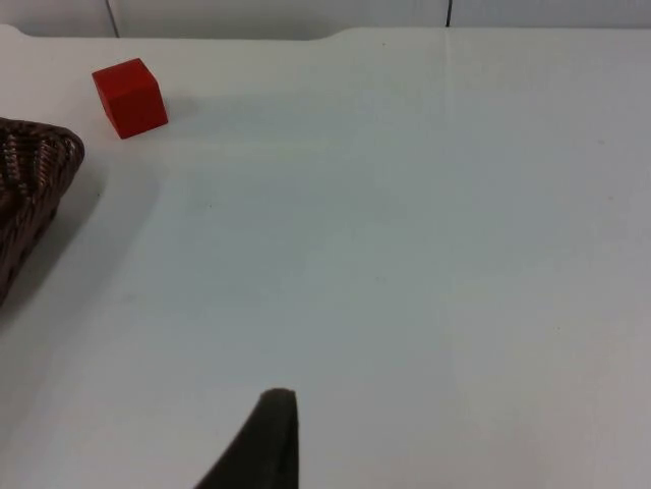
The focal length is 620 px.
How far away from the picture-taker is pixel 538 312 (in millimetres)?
463

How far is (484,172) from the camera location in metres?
0.564

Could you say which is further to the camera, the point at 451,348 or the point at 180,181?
the point at 180,181

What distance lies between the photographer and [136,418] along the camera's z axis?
0.417 m

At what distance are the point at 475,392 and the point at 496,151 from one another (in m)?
0.257

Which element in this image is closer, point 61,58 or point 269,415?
point 269,415

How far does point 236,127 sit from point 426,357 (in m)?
0.311

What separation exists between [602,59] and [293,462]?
70.0cm

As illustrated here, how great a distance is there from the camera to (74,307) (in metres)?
0.479

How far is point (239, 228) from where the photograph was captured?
528 mm

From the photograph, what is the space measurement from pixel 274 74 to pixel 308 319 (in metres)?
0.325

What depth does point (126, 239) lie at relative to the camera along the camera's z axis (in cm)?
52.3

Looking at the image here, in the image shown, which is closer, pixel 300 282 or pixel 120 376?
pixel 120 376

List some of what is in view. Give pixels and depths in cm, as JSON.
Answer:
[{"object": "red cube", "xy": [128, 97], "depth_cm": 58.0}]

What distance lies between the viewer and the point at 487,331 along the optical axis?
454 mm

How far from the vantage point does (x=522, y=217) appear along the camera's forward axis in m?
0.526

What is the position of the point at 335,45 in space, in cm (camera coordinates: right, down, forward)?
(1.2, -24.7, 70.8)

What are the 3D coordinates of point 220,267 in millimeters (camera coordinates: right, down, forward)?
(-84, 4, 500)
